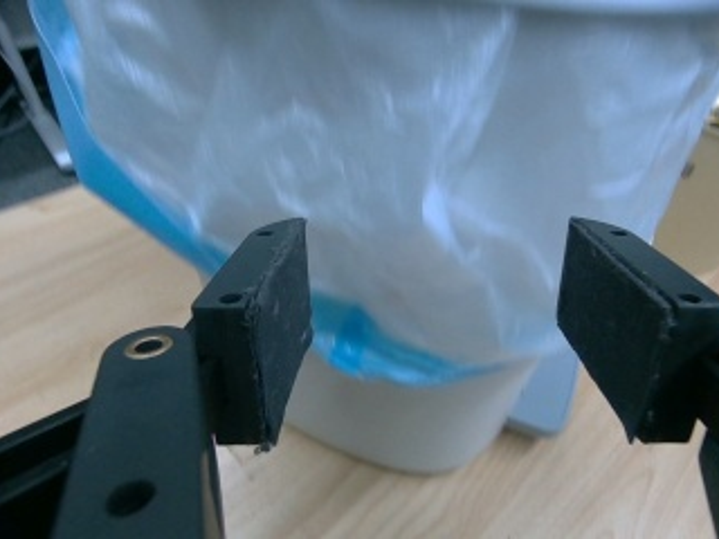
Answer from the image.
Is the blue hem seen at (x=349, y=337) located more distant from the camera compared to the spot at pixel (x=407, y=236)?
Yes.
